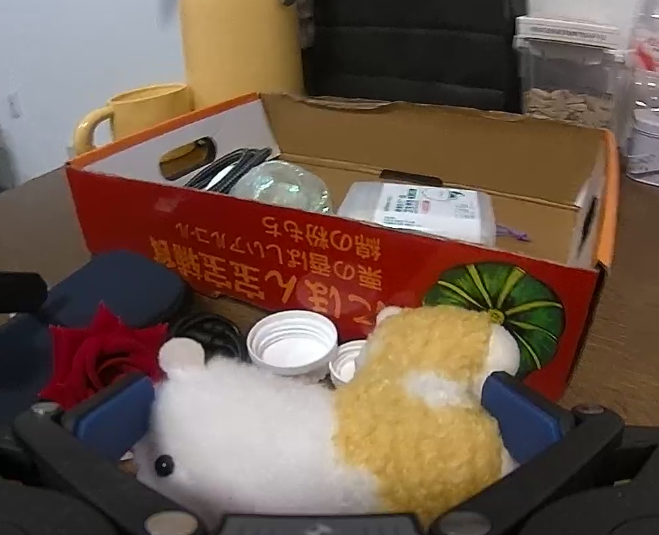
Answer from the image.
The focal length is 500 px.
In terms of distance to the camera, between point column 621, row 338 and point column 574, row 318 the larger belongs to point column 621, row 338.
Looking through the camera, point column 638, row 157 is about 41.6 cm away.
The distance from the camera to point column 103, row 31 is 98.7 cm.
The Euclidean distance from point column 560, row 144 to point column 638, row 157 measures 14.6 cm.
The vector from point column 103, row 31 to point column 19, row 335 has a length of 105.4 cm.
